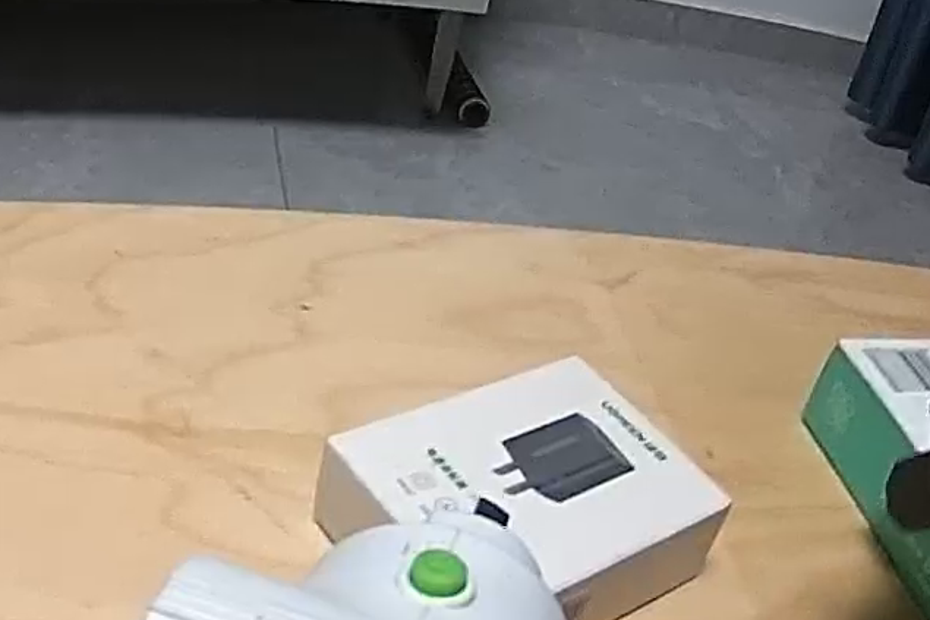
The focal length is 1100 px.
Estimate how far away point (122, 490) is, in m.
0.255
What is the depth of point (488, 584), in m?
0.136
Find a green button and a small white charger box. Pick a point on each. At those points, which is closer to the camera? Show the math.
Green button: pixel (437, 573), depth: about 13.4 cm
Small white charger box: pixel (615, 513), depth: about 23.3 cm
Comparison: 13.4 < 23.3
Closer: green button
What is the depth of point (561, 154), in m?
1.280
